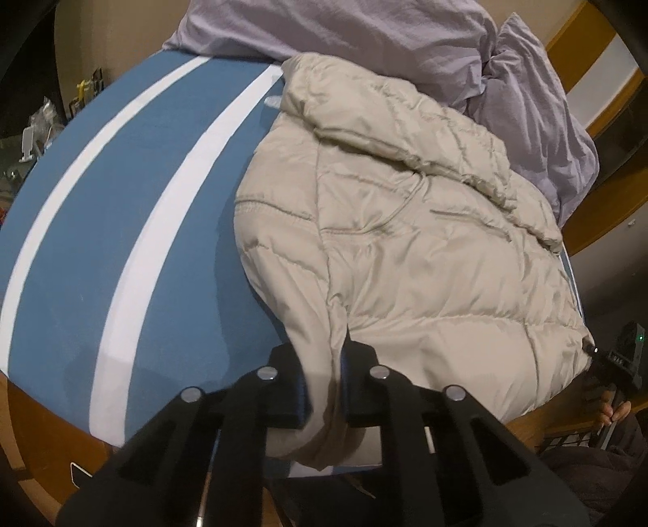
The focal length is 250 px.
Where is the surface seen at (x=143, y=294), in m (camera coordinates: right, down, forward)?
(-0.115, 0.019, 0.129)

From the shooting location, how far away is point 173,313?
131 millimetres

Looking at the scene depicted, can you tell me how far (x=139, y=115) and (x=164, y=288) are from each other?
0.21 m

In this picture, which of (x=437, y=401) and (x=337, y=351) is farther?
(x=337, y=351)

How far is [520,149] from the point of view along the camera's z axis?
0.40 m

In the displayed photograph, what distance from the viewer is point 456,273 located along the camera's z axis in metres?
0.17

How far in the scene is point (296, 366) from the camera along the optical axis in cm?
8.9

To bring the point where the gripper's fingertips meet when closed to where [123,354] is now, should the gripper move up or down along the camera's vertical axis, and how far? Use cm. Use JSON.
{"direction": "down", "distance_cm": 2.1}

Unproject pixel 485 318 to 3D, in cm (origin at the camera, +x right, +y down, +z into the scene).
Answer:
(13.0, 4.4, 16.5)

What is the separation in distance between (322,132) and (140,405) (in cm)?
24.6

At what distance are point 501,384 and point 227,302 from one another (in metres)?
0.21

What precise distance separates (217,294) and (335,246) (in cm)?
8.0

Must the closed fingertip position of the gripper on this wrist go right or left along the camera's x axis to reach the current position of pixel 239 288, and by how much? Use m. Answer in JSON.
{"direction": "left", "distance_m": 0.053}

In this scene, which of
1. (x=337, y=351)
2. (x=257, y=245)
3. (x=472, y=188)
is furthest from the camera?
(x=472, y=188)

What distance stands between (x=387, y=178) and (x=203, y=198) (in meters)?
0.16

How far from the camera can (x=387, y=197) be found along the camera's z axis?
19.9 centimetres

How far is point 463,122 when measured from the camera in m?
0.27

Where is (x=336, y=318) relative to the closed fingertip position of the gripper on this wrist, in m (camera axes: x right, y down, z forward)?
(0.007, -0.009, -0.014)

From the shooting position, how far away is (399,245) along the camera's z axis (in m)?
0.17

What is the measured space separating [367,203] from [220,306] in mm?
130

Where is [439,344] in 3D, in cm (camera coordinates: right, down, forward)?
(7.6, 5.2, 14.2)

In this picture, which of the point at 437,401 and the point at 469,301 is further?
the point at 469,301

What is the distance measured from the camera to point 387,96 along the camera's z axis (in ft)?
0.78

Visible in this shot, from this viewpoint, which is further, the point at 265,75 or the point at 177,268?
the point at 265,75

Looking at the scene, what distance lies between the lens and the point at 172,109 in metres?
0.20

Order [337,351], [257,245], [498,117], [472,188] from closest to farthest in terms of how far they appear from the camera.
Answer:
[337,351] → [257,245] → [472,188] → [498,117]

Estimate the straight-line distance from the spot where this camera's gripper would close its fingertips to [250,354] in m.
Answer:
0.05
